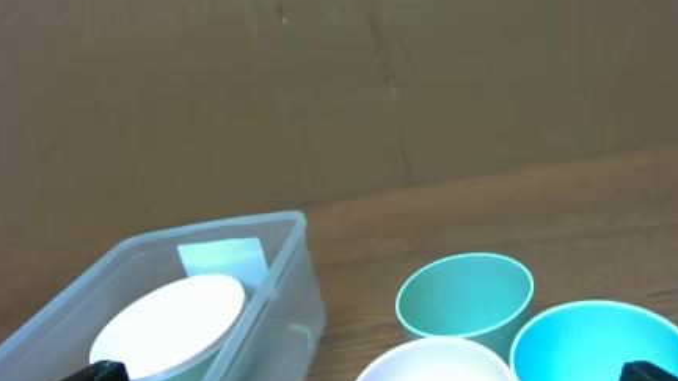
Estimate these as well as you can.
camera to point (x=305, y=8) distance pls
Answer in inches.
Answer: Maybe 22.7 inches.
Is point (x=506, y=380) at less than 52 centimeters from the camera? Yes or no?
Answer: yes
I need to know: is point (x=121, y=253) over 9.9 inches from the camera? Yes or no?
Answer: yes
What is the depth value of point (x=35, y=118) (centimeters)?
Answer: 72.5 centimeters, roughly.
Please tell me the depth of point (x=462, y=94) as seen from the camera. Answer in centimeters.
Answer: That's 57.7 centimeters.
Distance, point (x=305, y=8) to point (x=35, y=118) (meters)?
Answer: Roughly 0.422 meters in a straight line.
